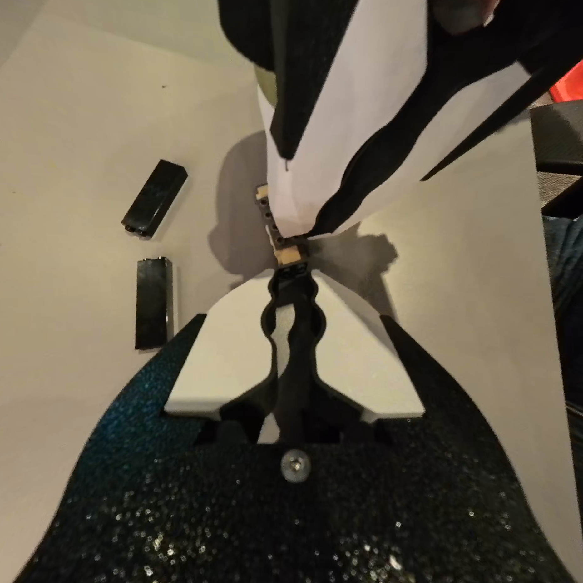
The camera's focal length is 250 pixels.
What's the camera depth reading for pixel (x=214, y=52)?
Approx. 7.6 inches

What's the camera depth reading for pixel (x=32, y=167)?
Approx. 6.3 inches

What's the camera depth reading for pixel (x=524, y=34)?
Approx. 2.4 inches

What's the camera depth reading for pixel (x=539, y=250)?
Approx. 6.2 inches

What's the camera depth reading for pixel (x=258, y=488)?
Approx. 1.8 inches

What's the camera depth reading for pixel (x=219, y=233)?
Approx. 6.0 inches

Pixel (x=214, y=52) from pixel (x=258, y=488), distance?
Approx. 10.7 inches

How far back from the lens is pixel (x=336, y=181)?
Approx. 3.4 inches

